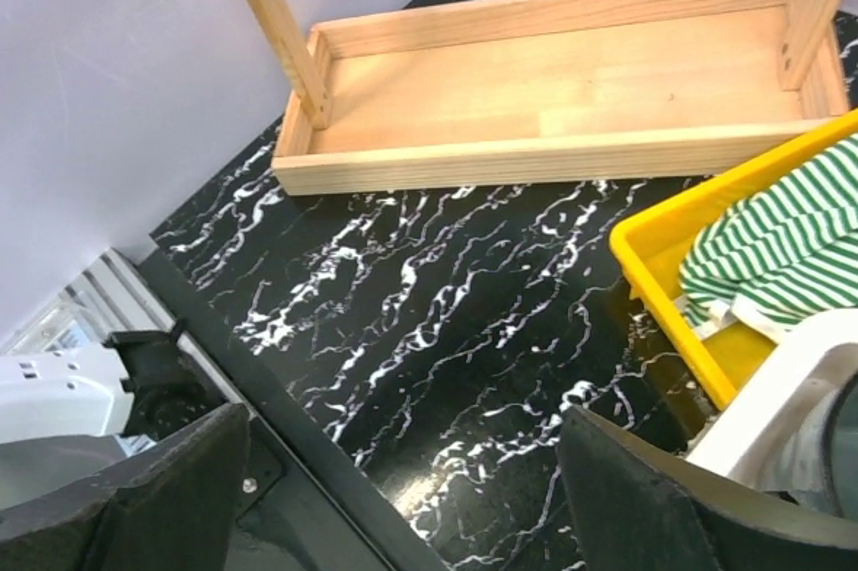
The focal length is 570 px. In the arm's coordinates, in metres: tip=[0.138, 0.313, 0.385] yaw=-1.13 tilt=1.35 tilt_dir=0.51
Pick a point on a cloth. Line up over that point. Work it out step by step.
Cloth: pixel (780, 260)
Spot straight below the gripper: (525, 564)
Gap right in the image: about 0.230 m
Gap up in the image: about 0.218 m
Image right, in the arm's axes = (cos(yaw), sin(yaw)) = (cos(-1.13), sin(-1.13)) = (0.427, -0.904)
Image up, in the arm's axes = (-sin(yaw), cos(yaw)) = (0.904, 0.427)
Move = gap right * image right + gap up * image up = 0.230 * (0.427, -0.904) + 0.218 * (0.904, 0.427) = (0.295, -0.115) m
Target = tip + move = (0.138, 0.313) + (0.295, -0.115) = (0.433, 0.198) m
Distance to move = sqrt(0.295^2 + (-0.115)^2) = 0.317 m
Lined up already (within 0.02 m)? 0.317 >= 0.02, so no
